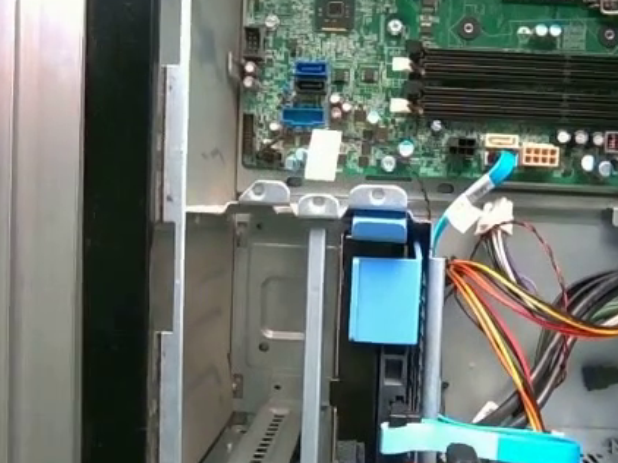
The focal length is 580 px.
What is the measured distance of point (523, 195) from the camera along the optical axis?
1.019ft

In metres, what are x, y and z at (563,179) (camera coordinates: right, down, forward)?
(0.137, -0.028, 0.299)

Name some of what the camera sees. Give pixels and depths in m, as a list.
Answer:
- disk (372, 397): 0.179 m

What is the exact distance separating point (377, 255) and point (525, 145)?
158 millimetres

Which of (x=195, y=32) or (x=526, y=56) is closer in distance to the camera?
(x=195, y=32)

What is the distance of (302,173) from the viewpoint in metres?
0.318

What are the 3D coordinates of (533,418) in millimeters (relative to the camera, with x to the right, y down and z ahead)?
(99, 82, 244)

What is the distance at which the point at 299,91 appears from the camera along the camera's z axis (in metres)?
0.307

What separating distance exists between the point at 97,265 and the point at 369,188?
80mm

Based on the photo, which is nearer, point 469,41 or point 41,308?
point 469,41

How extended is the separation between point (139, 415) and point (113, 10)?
0.365ft

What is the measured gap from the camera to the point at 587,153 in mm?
293

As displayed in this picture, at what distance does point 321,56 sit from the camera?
12.21 inches

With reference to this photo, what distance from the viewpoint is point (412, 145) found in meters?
0.302

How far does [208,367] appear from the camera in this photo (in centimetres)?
28.5

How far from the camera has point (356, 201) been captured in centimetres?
17.2

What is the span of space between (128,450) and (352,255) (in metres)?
0.085

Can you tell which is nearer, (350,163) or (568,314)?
(568,314)
